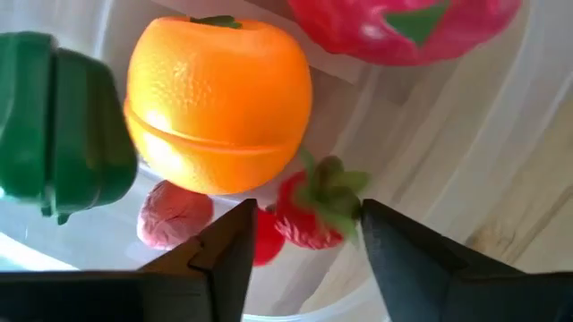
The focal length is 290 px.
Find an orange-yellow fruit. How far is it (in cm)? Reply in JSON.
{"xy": [218, 102], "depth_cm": 6.9}
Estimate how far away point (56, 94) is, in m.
0.075
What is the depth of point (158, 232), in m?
0.098
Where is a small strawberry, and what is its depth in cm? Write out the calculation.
Position in the image: (319, 201)
Opposite edges: (309, 248), (330, 156)
Size in pixels = √((330 − 309)² + (248 − 156)²) = 94 px
Real size ≈ 3.6 cm
Depth = focal length × real size ÷ size in pixels = 290 × 3.6 ÷ 94 = 11.1 cm
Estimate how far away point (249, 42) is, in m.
0.072
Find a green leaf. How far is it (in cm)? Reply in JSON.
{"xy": [351, 179], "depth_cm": 12.0}
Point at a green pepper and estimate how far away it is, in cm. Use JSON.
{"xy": [68, 156], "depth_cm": 7.5}
